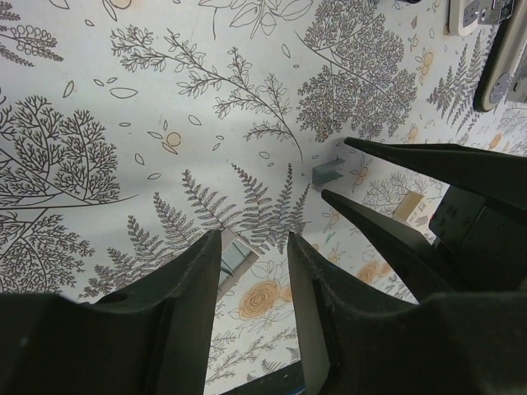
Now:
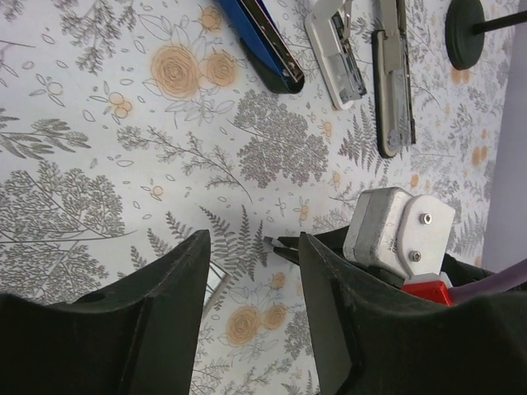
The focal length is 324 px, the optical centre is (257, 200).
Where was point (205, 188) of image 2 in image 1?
[243, 139]
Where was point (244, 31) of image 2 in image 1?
out of view
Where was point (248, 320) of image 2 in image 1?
[266, 294]
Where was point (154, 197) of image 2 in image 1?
[167, 148]
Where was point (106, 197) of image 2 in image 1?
[91, 147]
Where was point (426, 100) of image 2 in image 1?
out of view
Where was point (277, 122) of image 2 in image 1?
[366, 45]
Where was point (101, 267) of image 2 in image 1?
[84, 242]
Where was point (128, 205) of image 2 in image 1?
[127, 159]
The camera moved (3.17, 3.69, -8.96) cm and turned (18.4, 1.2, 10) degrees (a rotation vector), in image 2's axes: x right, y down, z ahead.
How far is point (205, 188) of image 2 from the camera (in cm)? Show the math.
In image 1: (243, 139)
Lens distortion: small
Corrected for the turn = (243, 139) rotated by (-18.4, -1.2, -10) degrees = (235, 247)
Disparity in y = 247 - 188 = 59 px
Pixels from centre = 247 - 200 = 47 px
Depth = (focal length · move down - pixels from centre · move ahead) / disparity = (324 · 3.69 - 47 · (-8.96)) / 59 = (1195.56 - (-421.12)) / 59 = 1616.68 / 59 = 27.4 cm
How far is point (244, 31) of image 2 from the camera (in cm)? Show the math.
In image 1: out of view, so can't triangulate
Estimated depth ≈ 26.2 cm
